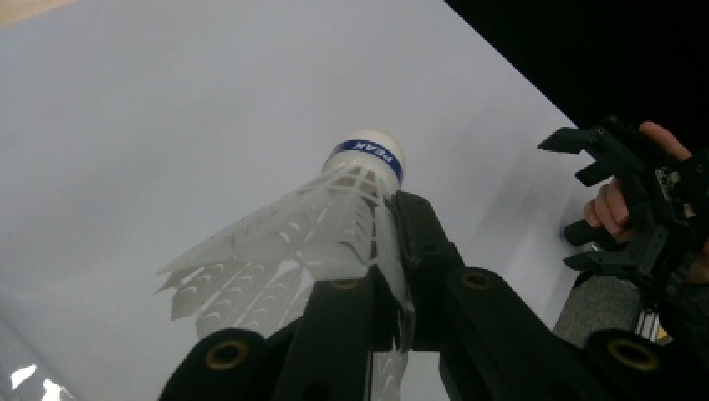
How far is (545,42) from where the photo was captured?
513 millimetres

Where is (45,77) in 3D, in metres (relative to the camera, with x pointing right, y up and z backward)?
(-0.230, 0.092, -0.268)

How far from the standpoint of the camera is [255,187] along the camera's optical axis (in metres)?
0.294

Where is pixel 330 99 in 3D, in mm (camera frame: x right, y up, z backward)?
(-24, 97, -347)

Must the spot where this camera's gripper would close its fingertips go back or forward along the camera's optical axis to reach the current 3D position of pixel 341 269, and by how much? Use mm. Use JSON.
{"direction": "back", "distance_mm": 29}

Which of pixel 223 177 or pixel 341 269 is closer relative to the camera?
pixel 341 269

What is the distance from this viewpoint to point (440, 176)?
14.19 inches

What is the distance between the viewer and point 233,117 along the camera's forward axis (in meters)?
0.308

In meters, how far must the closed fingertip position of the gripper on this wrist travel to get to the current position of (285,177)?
0.206

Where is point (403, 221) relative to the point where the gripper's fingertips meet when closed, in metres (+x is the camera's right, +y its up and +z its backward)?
(0.004, 0.002, 0.014)

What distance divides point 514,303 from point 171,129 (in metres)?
0.292

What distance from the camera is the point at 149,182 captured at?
26.9 cm

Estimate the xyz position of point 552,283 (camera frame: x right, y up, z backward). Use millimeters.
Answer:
(199, -83, -363)

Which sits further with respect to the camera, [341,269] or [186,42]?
[186,42]

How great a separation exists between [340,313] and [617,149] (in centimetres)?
31.4

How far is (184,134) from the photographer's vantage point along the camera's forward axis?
29.0 cm

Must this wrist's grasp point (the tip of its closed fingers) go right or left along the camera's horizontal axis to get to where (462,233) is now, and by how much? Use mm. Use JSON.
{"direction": "right", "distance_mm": 93}

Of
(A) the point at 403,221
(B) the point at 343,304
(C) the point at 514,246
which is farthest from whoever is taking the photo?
(C) the point at 514,246

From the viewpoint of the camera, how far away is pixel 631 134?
29.6 cm

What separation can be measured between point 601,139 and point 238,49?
32.1 cm

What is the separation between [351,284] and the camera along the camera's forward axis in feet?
0.254

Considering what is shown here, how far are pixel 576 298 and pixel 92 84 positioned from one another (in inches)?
18.82

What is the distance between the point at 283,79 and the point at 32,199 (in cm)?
21.0

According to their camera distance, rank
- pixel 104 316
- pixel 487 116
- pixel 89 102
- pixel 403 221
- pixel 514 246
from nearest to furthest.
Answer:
pixel 403 221, pixel 104 316, pixel 89 102, pixel 514 246, pixel 487 116

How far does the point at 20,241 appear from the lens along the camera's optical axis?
0.759 feet

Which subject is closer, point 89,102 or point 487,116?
point 89,102

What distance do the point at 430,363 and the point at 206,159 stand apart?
0.244 m
